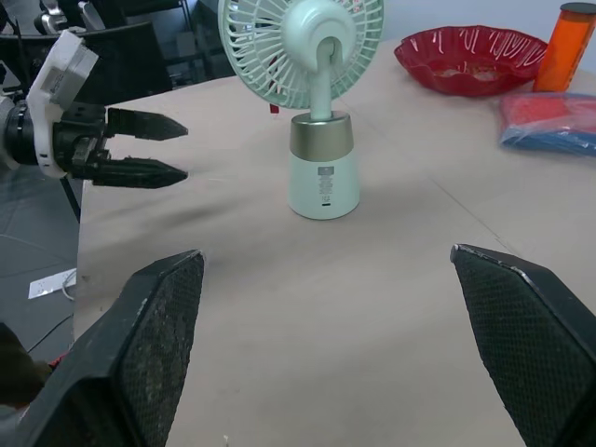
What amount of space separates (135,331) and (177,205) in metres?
0.37

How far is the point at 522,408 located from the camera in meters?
0.07

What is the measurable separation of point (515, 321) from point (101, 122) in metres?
0.35

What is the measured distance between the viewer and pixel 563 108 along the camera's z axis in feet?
1.44

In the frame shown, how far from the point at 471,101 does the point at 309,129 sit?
33.3 centimetres

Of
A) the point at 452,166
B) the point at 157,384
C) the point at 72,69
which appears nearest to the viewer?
the point at 157,384

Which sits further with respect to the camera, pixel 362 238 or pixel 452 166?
pixel 452 166

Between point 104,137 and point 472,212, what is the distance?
1.167 ft

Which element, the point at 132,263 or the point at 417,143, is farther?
the point at 417,143

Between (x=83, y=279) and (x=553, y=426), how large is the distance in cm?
37.4

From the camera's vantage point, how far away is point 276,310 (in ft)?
0.98

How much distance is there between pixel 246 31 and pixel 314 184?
0.14 m

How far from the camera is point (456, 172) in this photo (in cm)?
41.2

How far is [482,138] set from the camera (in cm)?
46.1

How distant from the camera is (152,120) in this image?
14.46 inches

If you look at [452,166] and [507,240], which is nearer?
[507,240]

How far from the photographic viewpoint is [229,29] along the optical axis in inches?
11.13

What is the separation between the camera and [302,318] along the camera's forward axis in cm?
29.1

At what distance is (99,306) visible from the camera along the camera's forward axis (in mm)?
318

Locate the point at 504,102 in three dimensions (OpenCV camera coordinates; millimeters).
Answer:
(274, -163, 482)

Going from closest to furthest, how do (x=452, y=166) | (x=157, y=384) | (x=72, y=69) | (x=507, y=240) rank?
(x=157, y=384), (x=72, y=69), (x=507, y=240), (x=452, y=166)

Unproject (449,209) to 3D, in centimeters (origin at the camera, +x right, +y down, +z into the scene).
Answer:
(15.1, -1.5, 36.7)

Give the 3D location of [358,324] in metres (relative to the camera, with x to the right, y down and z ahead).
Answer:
(0.046, 0.077, 0.281)
